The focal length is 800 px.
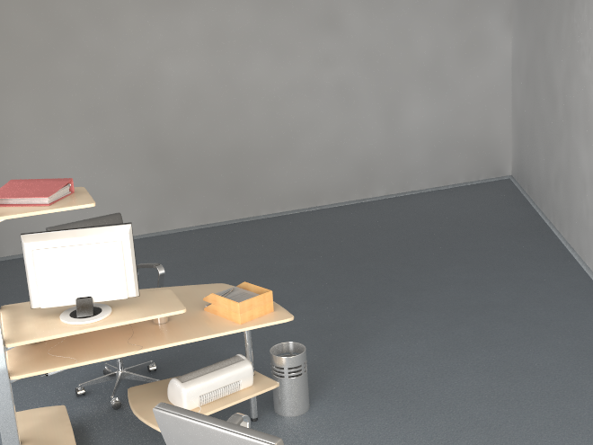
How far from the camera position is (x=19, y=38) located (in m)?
7.53

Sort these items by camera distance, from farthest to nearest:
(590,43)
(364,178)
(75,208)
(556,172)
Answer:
(364,178) → (556,172) → (590,43) → (75,208)

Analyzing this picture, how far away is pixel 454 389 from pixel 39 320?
7.96 ft

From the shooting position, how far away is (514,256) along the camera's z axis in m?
7.08

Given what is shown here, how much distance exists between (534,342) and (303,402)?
5.70 feet

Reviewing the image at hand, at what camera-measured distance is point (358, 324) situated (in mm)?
5831

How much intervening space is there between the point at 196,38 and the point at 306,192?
6.99 ft

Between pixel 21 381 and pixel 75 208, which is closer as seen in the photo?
pixel 75 208

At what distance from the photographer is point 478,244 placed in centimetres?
749

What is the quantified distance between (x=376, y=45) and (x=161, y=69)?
2.47m

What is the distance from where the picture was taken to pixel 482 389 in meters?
4.77

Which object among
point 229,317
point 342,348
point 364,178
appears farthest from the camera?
point 364,178

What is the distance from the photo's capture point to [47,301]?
3.82 m

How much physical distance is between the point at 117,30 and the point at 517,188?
4932 mm

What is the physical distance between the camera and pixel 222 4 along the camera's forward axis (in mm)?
8181

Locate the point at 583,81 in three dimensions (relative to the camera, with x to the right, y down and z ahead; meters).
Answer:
(2.34, -1.15, 6.49)

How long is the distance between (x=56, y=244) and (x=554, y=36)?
17.7ft

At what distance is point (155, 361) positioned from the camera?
542cm

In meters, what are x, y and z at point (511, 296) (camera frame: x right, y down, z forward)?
(1.66, 0.57, 6.17)

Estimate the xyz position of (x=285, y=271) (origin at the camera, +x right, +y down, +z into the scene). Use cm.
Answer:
(-10, 43, 706)

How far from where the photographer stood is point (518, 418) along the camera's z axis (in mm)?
4430

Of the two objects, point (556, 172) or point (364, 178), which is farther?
point (364, 178)

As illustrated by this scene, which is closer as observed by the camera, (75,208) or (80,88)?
(75,208)
